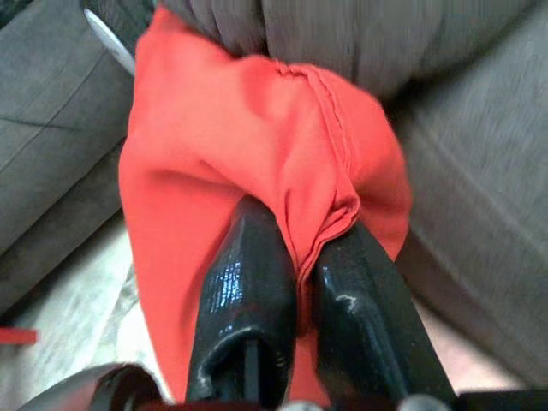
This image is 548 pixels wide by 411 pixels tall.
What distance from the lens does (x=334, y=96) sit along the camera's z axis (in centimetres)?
8.3

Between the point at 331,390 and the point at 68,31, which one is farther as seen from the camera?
the point at 68,31

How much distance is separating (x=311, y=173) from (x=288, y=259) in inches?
0.73

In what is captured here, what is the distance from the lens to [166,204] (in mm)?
120

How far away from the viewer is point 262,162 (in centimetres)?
7.7

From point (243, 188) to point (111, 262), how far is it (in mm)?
871

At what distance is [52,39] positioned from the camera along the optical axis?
59.4 centimetres

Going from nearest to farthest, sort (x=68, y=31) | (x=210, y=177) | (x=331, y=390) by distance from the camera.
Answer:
(x=331, y=390) → (x=210, y=177) → (x=68, y=31)

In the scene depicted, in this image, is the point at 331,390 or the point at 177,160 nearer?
the point at 331,390

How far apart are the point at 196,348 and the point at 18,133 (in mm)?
775

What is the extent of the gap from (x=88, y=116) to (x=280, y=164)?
26.40 inches

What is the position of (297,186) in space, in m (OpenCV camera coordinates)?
(0.005, -0.003, 0.070)

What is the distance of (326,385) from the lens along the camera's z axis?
0.210 ft

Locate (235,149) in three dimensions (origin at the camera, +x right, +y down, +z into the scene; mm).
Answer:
(-9, -12, 83)

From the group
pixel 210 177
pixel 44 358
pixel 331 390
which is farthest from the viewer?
pixel 44 358

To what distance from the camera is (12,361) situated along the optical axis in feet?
2.856

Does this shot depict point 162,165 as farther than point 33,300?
No

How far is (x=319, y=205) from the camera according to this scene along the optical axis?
66 mm

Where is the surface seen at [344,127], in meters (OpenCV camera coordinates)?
(0.016, -0.016, 0.075)

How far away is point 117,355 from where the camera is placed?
2.394 ft

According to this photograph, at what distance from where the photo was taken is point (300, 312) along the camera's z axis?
0.065 metres
